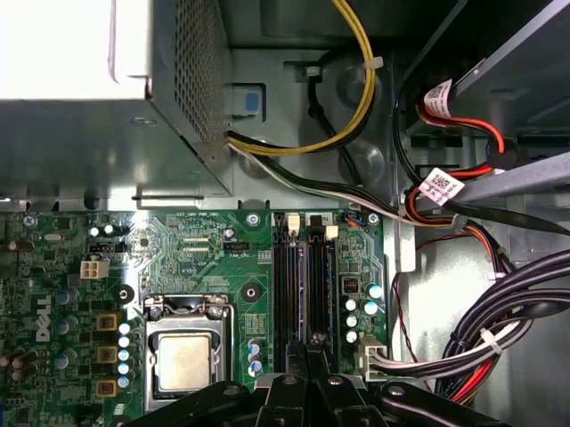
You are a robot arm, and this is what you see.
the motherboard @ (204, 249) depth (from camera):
21 centimetres.
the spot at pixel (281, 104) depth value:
23 centimetres.
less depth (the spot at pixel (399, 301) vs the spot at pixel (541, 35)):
The spot at pixel (541, 35).
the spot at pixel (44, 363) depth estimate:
20 centimetres.
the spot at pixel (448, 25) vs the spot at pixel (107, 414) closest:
The spot at pixel (448, 25).
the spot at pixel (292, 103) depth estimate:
23 centimetres.
